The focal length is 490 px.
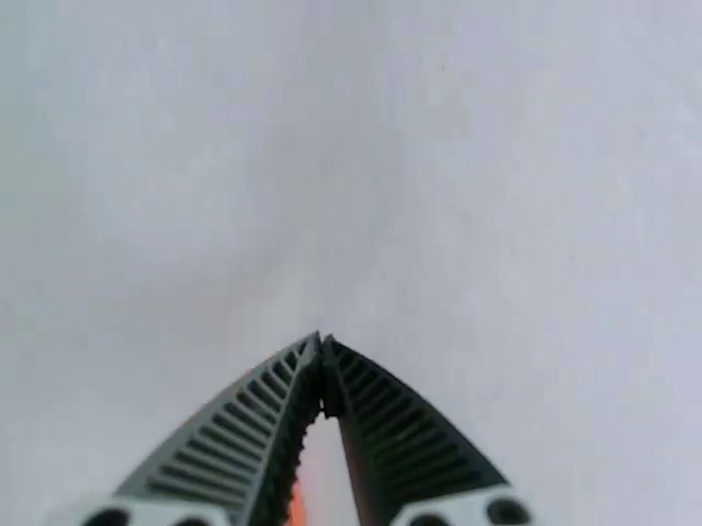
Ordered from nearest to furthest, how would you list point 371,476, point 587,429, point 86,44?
1. point 371,476
2. point 587,429
3. point 86,44

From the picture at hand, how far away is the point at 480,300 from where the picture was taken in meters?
0.159

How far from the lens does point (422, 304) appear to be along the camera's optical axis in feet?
0.530

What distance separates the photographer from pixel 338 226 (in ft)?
0.546

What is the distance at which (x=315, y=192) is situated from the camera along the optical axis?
16.8 centimetres

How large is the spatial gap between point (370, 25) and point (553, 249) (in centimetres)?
9.7

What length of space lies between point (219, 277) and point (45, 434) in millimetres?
83

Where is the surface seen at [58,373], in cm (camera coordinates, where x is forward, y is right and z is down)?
(17.4, -10.3, 3.8)

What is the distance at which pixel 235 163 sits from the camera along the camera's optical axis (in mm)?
172

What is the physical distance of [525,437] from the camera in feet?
0.506

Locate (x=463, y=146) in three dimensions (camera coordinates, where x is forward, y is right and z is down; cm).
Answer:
(16.3, 3.7, -3.9)

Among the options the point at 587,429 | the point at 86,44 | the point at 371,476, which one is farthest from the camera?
the point at 86,44

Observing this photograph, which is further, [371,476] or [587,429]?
[587,429]

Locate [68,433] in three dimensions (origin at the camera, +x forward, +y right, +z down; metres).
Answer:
(0.173, -0.098, 0.059)

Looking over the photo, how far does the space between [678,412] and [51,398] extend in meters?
0.205

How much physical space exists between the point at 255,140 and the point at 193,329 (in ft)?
0.224

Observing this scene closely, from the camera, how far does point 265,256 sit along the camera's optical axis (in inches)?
6.64

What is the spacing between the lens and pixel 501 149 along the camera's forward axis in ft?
0.531

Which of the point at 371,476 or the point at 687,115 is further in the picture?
the point at 687,115

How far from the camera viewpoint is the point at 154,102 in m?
0.176

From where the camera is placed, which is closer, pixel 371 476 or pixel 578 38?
pixel 371 476

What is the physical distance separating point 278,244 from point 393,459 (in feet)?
0.312

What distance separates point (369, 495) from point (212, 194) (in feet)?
0.394
